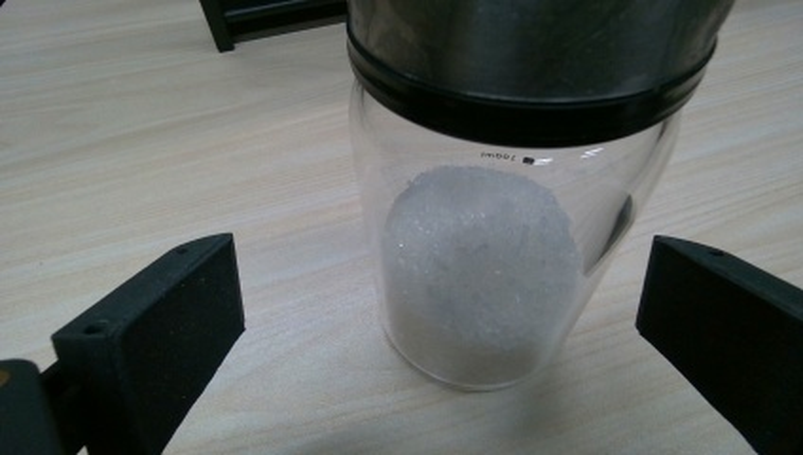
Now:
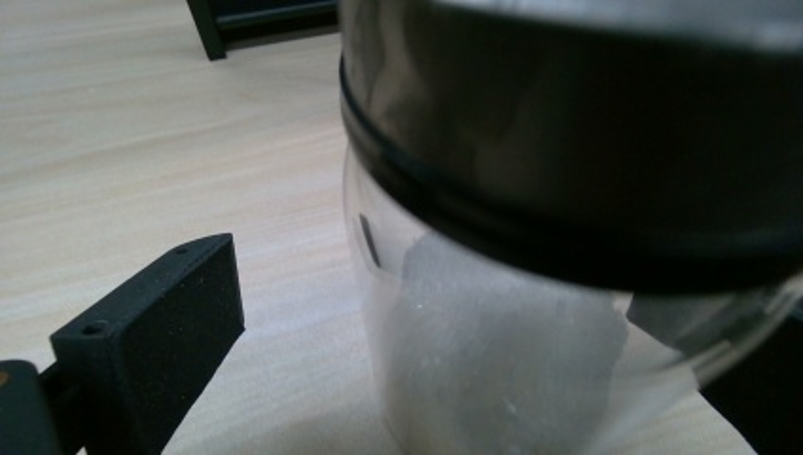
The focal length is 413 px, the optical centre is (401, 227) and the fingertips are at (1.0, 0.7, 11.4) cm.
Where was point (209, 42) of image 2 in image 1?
[218, 35]
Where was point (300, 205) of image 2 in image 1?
[308, 173]
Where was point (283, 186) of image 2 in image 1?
[293, 158]
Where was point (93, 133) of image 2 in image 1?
[118, 119]
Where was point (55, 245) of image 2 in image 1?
[95, 212]
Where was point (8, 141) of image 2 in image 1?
[43, 127]
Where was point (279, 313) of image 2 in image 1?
[293, 261]
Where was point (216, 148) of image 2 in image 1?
[231, 128]
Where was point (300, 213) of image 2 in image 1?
[309, 179]
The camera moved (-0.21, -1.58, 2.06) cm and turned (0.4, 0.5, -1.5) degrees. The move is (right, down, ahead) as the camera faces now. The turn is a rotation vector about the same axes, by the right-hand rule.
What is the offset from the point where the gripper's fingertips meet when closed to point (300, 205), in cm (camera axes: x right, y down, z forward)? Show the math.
Match in image 1: (308, 173)
Lens distortion: small
Without the rotation = (308, 173) rotated by (-0.4, -0.5, 1.5) degrees = (306, 173)
Shift in y = 173 - 205 = -32 px
Pixels from centre = 173 - 227 = -54 px
Depth = (focal length · move down - pixels from centre · move ahead) / shift = (413 · (-1.58) - (-54) · 2.06) / (-32) = (-652.54 - (-111.24)) / (-32) = -541.3 / (-32) = 16.9 cm
Right of the camera = (x - centre x) · depth / focal length = (300 - 401) · 16.9 / 413 = -4.1 cm
Down from the camera = (y - centre y) · depth / focal length = (205 - 227) · 16.9 / 413 = -0.9 cm
Offset = (right, down, depth) - fingertips = (-4.1, -0.9, 16.9) - (1.0, 0.7, 11.4) = (-5.1, -1.6, 5.5) cm
Between the fingers? no
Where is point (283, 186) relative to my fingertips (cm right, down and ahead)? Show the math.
Match in image 1: (293, 158)
Lens distortion: small
Without the rotation = (293, 158) rotated by (-0.4, -0.5, 1.5) degrees = (291, 158)
Shift in y = 158 - 186 = -28 px
Pixels from centre = 158 - 227 = -69 px
Depth = (focal length · move down - pixels from centre · move ahead) / shift = (413 · (-1.58) - (-69) · 2.06) / (-28) = (-652.54 - (-142.14)) / (-28) = -510.4 / (-28) = 18.2 cm
Right of the camera = (x - centre x) · depth / focal length = (283 - 401) · 18.2 / 413 = -5.2 cm
Down from the camera = (y - centre y) · depth / focal length = (186 - 227) · 18.2 / 413 = -1.8 cm
Offset = (right, down, depth) - fingertips = (-5.2, -1.8, 18.2) - (1.0, 0.7, 11.4) = (-6.2, -2.5, 6.8) cm
Between the fingers? no
